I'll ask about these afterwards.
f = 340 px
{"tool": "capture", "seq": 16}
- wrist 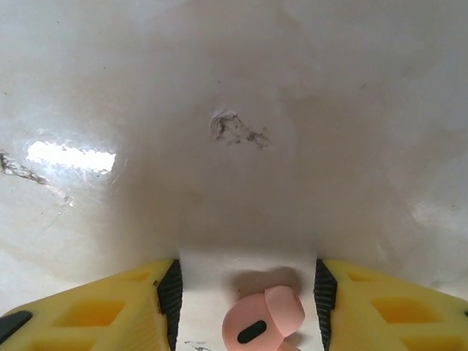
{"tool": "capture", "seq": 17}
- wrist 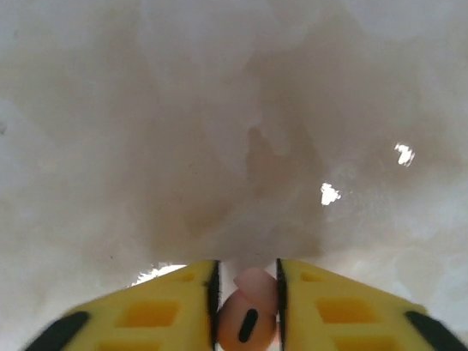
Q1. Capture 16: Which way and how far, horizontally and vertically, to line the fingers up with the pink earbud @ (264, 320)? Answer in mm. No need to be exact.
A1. Move 4 millimetres right and 6 millimetres down to align with the pink earbud @ (264, 320).

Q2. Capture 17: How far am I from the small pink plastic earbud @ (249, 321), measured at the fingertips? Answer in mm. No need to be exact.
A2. 12 millimetres.

